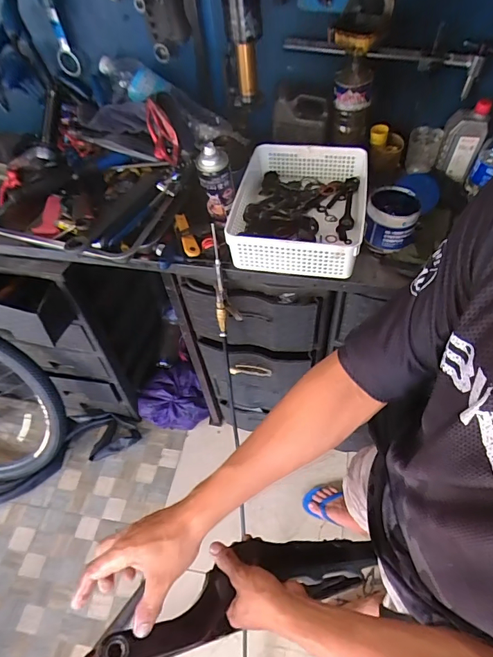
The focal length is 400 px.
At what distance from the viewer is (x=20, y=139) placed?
3.834 feet

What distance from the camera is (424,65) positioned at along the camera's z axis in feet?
2.577

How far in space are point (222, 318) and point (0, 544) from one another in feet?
3.798

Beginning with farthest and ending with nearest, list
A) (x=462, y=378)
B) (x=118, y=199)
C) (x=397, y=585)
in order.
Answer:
(x=118, y=199), (x=397, y=585), (x=462, y=378)

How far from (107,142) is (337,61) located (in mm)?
498

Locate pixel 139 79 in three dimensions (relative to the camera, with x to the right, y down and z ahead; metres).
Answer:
(-0.233, -0.546, 0.925)

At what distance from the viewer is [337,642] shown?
387 mm

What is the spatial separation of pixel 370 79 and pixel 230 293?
50.4 centimetres

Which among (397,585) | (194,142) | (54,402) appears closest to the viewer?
(397,585)

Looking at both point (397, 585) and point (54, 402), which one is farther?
point (54, 402)

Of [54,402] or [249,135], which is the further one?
[54,402]

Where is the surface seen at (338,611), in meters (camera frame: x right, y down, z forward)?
(0.099, 0.302, 0.417)

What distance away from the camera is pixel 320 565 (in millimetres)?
562

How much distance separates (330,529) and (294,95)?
1237 millimetres

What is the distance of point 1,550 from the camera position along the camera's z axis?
1.357 meters

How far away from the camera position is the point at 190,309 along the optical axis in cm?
96.1

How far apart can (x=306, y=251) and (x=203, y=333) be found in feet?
1.308

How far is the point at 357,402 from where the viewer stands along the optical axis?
43.1 centimetres

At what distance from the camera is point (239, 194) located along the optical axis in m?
0.806

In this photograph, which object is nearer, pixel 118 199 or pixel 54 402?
pixel 118 199

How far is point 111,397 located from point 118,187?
2.634ft

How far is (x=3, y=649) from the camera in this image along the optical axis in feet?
3.913

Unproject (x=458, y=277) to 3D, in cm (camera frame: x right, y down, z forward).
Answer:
(15.8, -3.7, 29.2)
